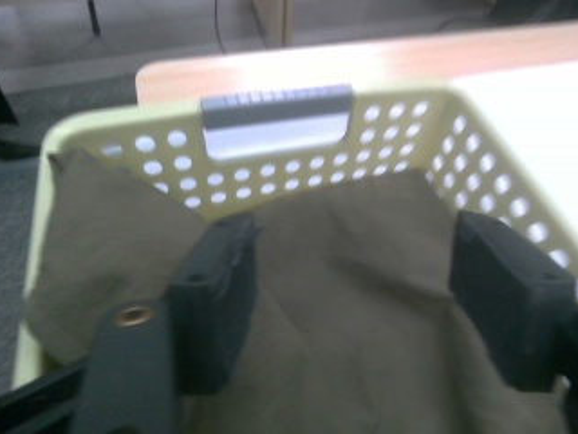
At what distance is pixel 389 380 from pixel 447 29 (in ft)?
6.015

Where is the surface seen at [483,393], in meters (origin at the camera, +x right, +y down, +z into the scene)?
(0.083, 0.076, 0.161)

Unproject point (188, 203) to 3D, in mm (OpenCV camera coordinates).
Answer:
(-57, -8, 228)

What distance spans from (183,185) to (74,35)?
152.3 cm

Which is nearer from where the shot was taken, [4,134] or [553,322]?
[553,322]

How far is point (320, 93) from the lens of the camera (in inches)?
7.92

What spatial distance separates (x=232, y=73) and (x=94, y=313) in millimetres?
300

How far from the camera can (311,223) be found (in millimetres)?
228

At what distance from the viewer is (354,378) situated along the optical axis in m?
0.184

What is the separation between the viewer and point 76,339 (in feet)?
0.354

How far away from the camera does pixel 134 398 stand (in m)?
0.053

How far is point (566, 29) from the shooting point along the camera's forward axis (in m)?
0.461

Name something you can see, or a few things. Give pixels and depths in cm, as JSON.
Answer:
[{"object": "cloth", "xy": [349, 306], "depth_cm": 20.5}]

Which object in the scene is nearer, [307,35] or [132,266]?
[132,266]

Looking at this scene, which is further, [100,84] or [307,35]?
[307,35]

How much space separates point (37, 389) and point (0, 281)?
1056 mm

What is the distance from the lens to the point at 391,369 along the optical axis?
0.183 m

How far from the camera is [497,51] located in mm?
421
